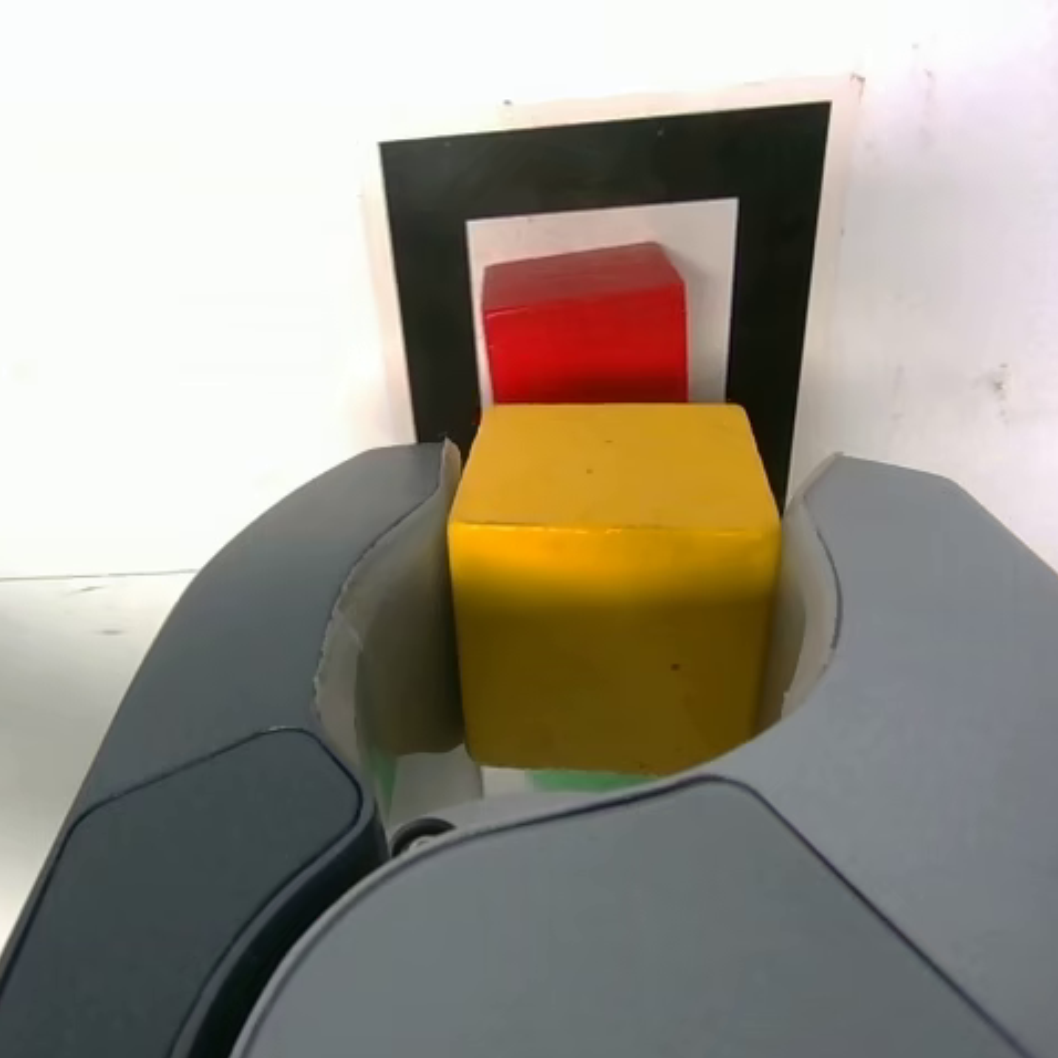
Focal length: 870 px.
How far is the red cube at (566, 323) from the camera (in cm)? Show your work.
Actual size ≈ 3.9 cm
Opposite edges: (485, 323), (685, 323)
Size in pixels = 685 − 485 = 200 px
Distance from the camera = focal length × actual size ÷ size in pixels = 870 × 3.9 ÷ 200 = 17.0 cm
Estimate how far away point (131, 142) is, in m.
0.194
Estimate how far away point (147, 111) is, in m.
0.190
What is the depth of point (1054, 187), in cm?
18.9
